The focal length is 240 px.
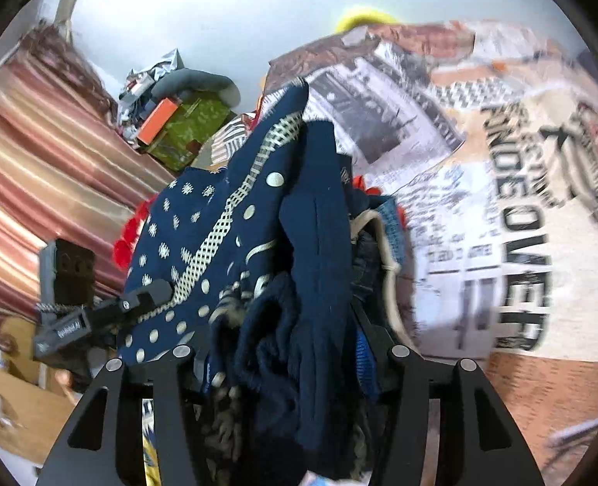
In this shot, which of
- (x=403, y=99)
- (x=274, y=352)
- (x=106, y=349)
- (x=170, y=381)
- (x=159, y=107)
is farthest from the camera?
(x=159, y=107)

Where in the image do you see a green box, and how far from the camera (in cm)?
(189, 126), 116.8 cm

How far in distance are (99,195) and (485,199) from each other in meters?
1.819

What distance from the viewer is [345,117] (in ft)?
0.989

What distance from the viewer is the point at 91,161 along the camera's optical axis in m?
1.098

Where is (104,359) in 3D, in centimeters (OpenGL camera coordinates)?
(-18.9, -11.4, -15.4)

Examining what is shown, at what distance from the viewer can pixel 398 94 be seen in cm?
28.0

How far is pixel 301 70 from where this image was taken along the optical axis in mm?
331

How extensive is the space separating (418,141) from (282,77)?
25.1 centimetres

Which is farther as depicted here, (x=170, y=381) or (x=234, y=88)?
(x=234, y=88)

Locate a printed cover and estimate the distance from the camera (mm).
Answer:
(491, 223), 145 mm

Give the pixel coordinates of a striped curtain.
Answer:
[45, 153]

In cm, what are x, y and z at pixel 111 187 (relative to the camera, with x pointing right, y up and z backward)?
(-129.2, 39.4, -125.3)

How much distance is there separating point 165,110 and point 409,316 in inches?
55.07

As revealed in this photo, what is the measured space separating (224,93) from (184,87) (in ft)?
1.070

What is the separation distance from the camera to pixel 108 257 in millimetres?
1174

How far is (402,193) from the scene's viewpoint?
235mm

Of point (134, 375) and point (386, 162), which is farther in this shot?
point (386, 162)

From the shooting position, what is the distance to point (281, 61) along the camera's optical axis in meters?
0.358

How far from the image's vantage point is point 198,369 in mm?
71
